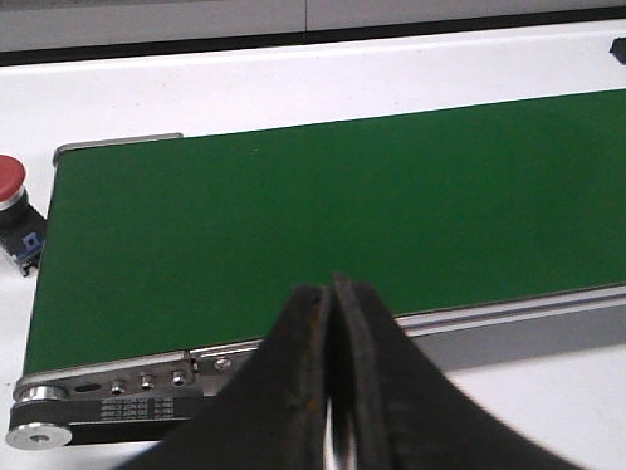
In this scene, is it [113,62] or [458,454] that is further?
[113,62]

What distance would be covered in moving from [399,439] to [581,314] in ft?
0.990

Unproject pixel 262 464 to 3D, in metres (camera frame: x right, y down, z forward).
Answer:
(-0.005, 0.023, 0.065)

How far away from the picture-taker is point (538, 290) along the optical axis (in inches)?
12.77

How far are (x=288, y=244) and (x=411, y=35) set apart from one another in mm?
325

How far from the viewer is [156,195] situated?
1.201 feet

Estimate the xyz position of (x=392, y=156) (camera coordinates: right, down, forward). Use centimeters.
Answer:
(5.0, -4.9, 38.4)

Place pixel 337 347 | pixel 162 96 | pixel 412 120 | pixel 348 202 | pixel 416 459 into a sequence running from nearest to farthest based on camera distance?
pixel 416 459
pixel 337 347
pixel 348 202
pixel 412 120
pixel 162 96

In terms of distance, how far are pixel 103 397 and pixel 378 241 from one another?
0.159m

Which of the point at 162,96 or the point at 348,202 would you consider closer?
the point at 348,202

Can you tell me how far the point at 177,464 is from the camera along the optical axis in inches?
2.57

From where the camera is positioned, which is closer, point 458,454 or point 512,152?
point 458,454

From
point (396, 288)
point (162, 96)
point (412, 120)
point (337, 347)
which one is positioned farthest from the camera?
point (162, 96)

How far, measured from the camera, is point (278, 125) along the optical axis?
0.502 meters

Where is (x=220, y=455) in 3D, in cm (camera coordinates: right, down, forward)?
(-1.0, 2.3, 6.7)

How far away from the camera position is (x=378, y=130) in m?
0.399

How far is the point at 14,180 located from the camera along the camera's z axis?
36.7 cm

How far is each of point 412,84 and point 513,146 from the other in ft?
0.556

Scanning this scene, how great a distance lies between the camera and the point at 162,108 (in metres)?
0.514

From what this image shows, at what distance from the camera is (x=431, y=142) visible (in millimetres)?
391

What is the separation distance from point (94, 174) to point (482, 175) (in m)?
0.235

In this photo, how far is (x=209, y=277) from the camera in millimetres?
332

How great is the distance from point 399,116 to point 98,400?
24.6 cm
